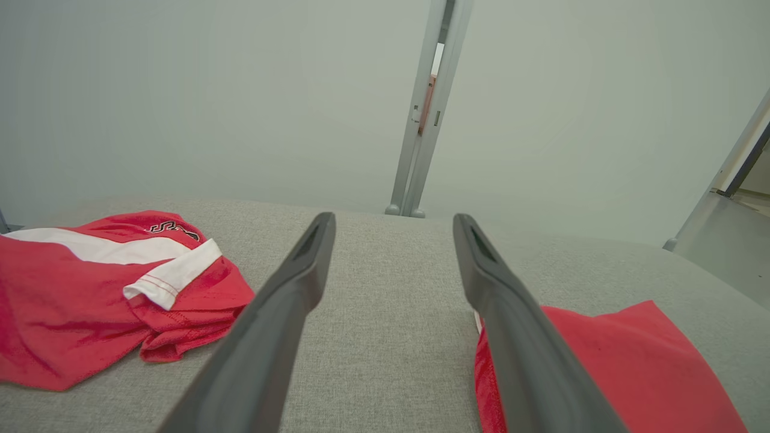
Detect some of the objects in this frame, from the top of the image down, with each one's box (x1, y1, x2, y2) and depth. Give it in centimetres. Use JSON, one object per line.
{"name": "red cloth", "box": [0, 211, 253, 390], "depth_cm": 19.2}
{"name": "red cloth", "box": [475, 301, 747, 433], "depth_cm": 20.4}

